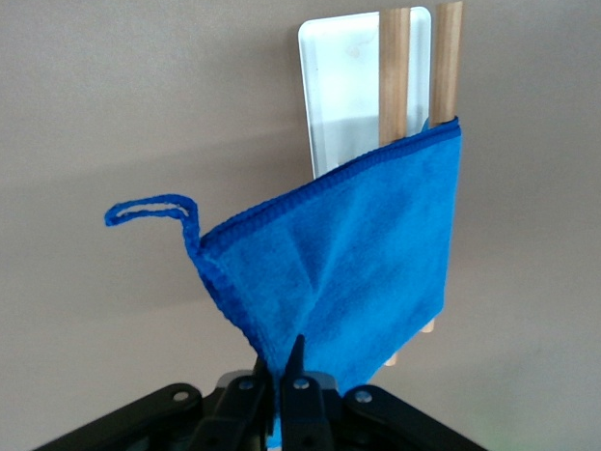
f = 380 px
<question>Judging from the image, how far is the point at x=125, y=223 from the towel at pixel x=362, y=253? (Unit: millimetres)</question>
<answer>258 mm</answer>
<question>Distance of the point at x=189, y=73 from the lens? (Unit: millimetres)</question>
<answer>298 mm</answer>
<question>Tell me the distance from the viewpoint to the towel at pixel x=362, y=253. (Unit: millimetres)</question>
<answer>173 mm</answer>
<question>how much behind the rods at pixel x=395, y=70 is the point at x=195, y=301
(Unit: millimetres)</question>
<answer>202 mm</answer>
<question>How far from the camera would you say the point at x=395, y=41 is? (Unit: millimetres)</question>
<answer>179 mm</answer>
<question>Roughly how far is the rods at pixel x=395, y=70 from the point at x=572, y=26 in the actual scene? (Unit: millimetres)</question>
<answer>231 mm</answer>
